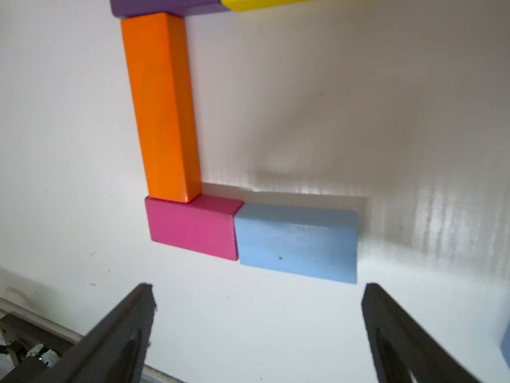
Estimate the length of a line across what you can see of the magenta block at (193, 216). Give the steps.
True size ~ 3.0 cm
Opposite edges: (188, 250), (196, 197)
Apparent size = sqrt((196 - 188)**2 + (250 - 197)**2) = 54 px
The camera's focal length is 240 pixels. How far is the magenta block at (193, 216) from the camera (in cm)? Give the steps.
Distance from the camera = focal length * true size / apparent size = 240 * 3.0 / 54 = 13.3 cm
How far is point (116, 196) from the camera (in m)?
0.171
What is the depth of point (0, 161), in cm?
21.2
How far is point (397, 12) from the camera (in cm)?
9.3
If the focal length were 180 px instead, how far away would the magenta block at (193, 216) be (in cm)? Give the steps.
Distance from the camera = focal length * true size / apparent size = 180 * 3.0 / 54 = 10.0 cm
